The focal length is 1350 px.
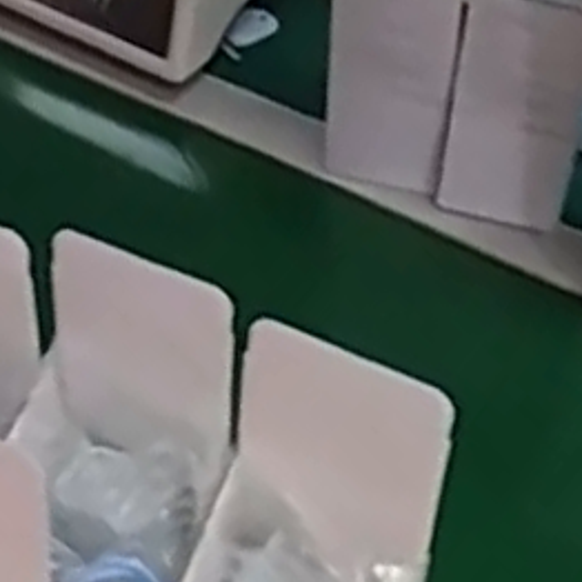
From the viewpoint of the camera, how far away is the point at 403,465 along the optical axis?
0.407 metres

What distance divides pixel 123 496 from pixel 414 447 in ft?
0.310

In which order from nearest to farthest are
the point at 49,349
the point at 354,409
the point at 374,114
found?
1. the point at 354,409
2. the point at 49,349
3. the point at 374,114

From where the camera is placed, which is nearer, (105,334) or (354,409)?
(354,409)

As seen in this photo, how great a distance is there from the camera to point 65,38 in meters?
0.888

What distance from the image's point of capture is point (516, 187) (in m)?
0.753

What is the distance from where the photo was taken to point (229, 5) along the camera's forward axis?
0.859m

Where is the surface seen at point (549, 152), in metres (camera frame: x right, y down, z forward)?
(0.139, -0.075, 0.729)

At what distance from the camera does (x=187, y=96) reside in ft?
2.830

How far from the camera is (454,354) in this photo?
2.835 feet

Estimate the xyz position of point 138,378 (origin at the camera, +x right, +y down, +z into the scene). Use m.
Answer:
(-0.055, 0.032, 0.488)

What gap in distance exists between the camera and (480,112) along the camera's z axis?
72.7 cm

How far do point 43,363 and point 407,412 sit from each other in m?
0.135

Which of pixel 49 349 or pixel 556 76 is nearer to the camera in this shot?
pixel 49 349

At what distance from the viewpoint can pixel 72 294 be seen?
1.495 feet

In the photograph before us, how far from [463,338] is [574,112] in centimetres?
19.2

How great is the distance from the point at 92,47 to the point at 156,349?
0.441 m

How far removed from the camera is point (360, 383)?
0.407 metres

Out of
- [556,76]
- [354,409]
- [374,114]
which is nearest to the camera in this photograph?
[354,409]

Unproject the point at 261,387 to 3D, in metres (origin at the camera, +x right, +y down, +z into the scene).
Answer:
(-0.009, 0.030, 0.426)

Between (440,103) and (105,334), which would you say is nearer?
(105,334)

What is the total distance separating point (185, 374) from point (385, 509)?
10.8 centimetres
